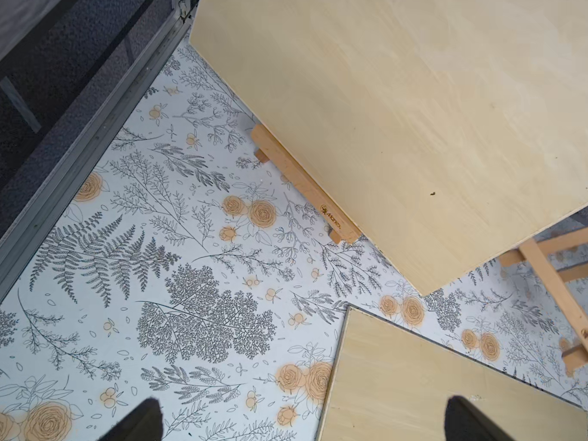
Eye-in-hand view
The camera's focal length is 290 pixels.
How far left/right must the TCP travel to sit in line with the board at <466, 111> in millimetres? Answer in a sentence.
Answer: The side offset from the fingertips to the board at <466, 111> works out to 158 millimeters to the right.
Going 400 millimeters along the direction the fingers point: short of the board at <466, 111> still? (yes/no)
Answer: no
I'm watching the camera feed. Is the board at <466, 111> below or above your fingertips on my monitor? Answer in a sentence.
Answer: The board at <466, 111> appears above the fingertips in the picture.
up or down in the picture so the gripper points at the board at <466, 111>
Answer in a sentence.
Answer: To point straight at the board at <466, 111>, the robot's hand shifts in its camera picture up.
